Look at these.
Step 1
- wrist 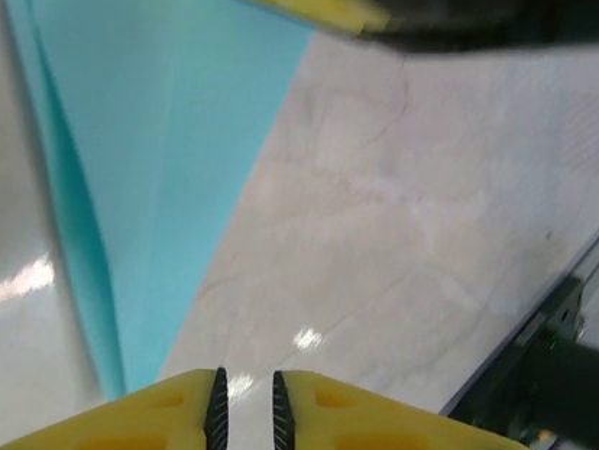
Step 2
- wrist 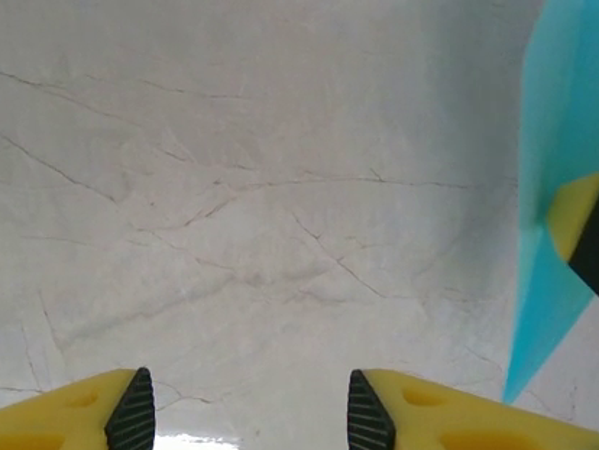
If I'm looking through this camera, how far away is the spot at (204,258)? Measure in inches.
8.2
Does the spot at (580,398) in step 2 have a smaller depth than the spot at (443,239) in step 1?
No
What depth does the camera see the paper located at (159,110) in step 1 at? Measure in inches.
5.0
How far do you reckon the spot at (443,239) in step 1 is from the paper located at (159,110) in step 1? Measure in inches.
6.8
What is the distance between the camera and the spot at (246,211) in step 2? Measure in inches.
8.5
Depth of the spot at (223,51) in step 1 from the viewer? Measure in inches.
5.5
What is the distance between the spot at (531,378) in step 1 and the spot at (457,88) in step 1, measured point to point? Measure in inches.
8.3
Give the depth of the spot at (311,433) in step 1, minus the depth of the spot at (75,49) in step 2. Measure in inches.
-4.2
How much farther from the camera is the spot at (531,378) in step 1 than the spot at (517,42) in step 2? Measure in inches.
3.4
